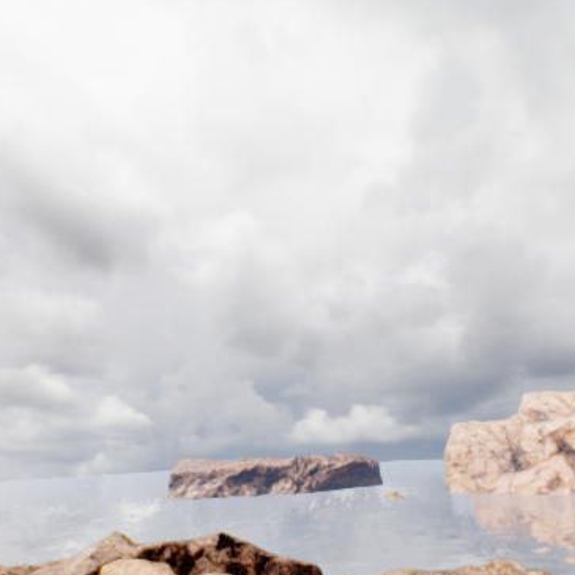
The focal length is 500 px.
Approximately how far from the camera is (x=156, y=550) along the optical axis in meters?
59.1

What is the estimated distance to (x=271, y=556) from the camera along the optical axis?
70.2 meters

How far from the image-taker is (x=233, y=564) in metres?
64.3

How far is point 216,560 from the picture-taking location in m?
63.4

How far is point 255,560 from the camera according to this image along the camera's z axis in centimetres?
6746

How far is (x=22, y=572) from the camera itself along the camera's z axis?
57.0 metres

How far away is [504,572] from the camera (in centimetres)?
4921
